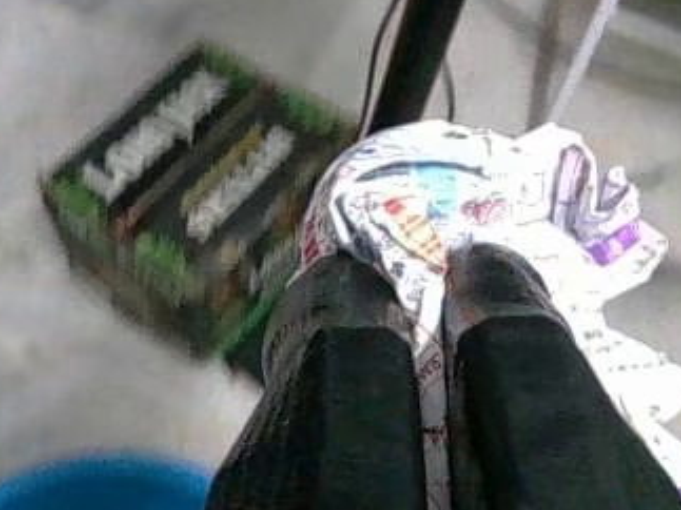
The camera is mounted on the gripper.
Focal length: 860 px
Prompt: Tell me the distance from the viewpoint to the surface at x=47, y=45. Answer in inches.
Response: It's 37.9 in away.

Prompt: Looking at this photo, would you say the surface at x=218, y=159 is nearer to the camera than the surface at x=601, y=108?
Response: Yes.

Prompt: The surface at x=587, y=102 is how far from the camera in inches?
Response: It's about 41.0 in away.

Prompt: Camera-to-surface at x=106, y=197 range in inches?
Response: Close to 28.9 in.

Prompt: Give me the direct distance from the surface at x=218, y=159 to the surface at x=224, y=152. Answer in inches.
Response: I get 0.4 in.

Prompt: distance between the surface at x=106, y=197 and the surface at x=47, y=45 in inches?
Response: Around 12.9 in.

